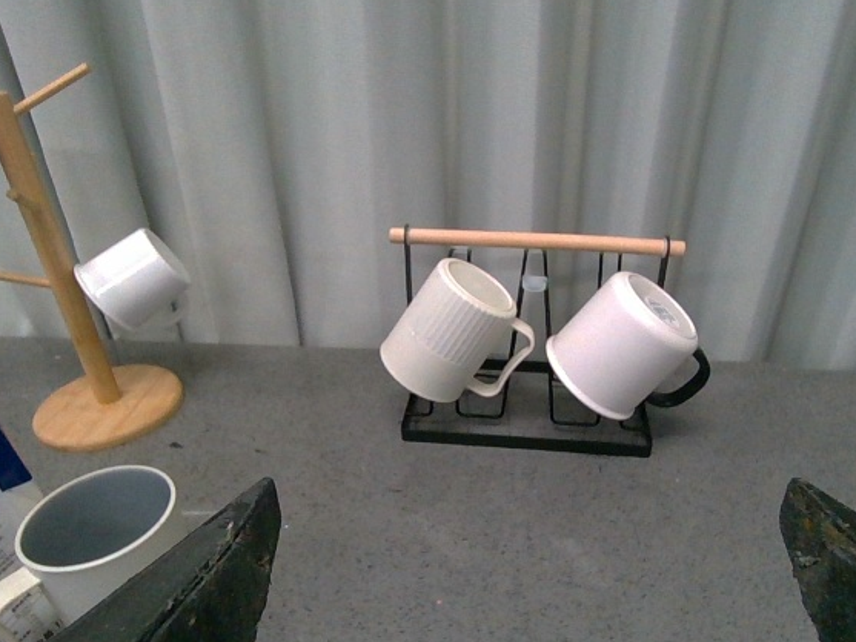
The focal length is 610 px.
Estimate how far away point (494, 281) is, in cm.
51.6
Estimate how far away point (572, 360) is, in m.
0.48
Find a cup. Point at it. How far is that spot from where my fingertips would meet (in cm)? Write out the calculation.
Where the fingertips would meet: at (516, 495), depth ≈ 10.0 cm
Cup: at (458, 318), depth ≈ 47.2 cm
Forward = object depth - fingertip depth = 47.2 - 10.0 = 37.2 cm
Right of the fingertips ≈ -1.5 cm
Down from the fingertips ≈ -5.2 cm
Distance = sqrt(forward^2 + right^2 + down^2) = sqrt(37.2^2 + (-1.5)^2 + (-5.2)^2) = 37.6 cm
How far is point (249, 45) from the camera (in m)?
0.54
